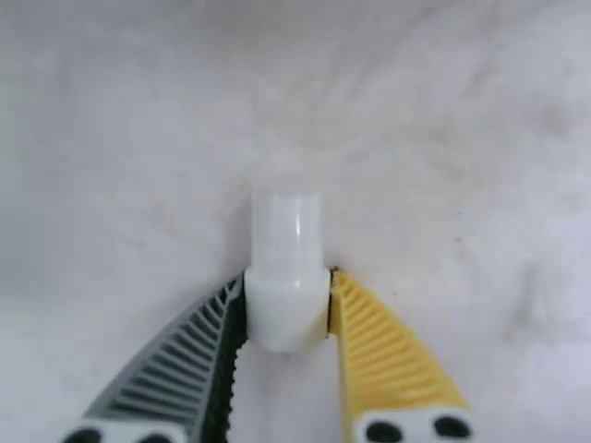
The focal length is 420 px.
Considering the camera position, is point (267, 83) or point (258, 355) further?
point (258, 355)

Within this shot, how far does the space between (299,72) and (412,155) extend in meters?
0.038

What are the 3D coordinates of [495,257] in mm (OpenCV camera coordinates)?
(59, 10, 125)

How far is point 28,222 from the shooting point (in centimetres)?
11.5

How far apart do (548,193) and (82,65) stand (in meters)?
0.130

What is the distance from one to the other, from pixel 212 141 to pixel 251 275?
3.7 centimetres

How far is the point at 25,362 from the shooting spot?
0.126 metres

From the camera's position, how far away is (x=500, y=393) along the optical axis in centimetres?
13.9

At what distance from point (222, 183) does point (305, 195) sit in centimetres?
2.4

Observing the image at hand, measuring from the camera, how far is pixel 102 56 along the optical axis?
4.11 inches

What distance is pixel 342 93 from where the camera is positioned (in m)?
0.109

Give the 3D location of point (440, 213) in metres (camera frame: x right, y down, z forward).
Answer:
(0.042, -0.003, 0.120)

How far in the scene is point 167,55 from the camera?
10.5 centimetres

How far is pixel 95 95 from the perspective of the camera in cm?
10.7

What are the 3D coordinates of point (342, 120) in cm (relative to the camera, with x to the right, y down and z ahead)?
(1.2, -2.7, 11.1)

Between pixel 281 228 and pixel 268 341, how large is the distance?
3.1 cm

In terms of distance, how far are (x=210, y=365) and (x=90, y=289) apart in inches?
2.10

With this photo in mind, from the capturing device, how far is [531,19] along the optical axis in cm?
10.7

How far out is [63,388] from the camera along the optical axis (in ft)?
0.426
